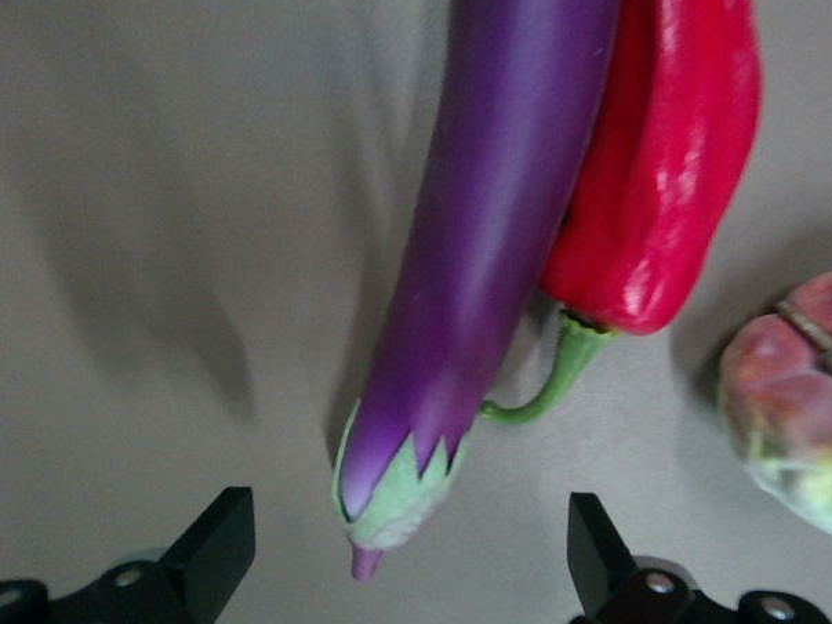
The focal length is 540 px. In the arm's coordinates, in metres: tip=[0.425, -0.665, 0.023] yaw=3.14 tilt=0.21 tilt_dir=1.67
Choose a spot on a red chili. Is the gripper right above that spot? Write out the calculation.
Red chili: at (676, 127)
Where the gripper would land: (412, 522)
Gap right in the picture ≈ 0.064 m
Gap up in the picture ≈ 0.112 m
Picture right, in the arm's axes = (cos(yaw), sin(yaw)) = (cos(3.14), sin(3.14)) = (-1.000, 0.002)
Picture up, in the arm's axes = (-sin(yaw), cos(yaw)) = (-0.002, -1.000)
Move = gap right * picture right + gap up * picture up = 0.064 * (-1.000, 0.002) + 0.112 * (-0.002, -1.000) = (-0.064, -0.112) m
Goal = tip + move = (0.425, -0.665) + (-0.064, -0.112) = (0.361, -0.777) m
Length of the move = sqrt((-0.064)^2 + (-0.112)^2) = 0.129 m
Lined up (within 0.02 m)? 0.129 >= 0.02, so no
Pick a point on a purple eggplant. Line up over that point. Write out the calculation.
Purple eggplant: at (529, 44)
Where the gripper would land: (412, 522)
Gap right in the picture ≈ 0.032 m
Gap up in the picture ≈ 0.131 m
Picture right, in the arm's axes = (cos(yaw), sin(yaw)) = (cos(3.14), sin(3.14)) = (-1.000, 0.002)
Picture up, in the arm's axes = (-sin(yaw), cos(yaw)) = (-0.002, -1.000)
Move = gap right * picture right + gap up * picture up = 0.032 * (-1.000, 0.002) + 0.131 * (-0.002, -1.000) = (-0.032, -0.131) m
Goal = tip + move = (0.425, -0.665) + (-0.032, -0.131) = (0.393, -0.796) m
Length of the move = sqrt((-0.032)^2 + (-0.131)^2) = 0.135 m
Lined up already (within 0.02 m)? 0.135 >= 0.02, so no
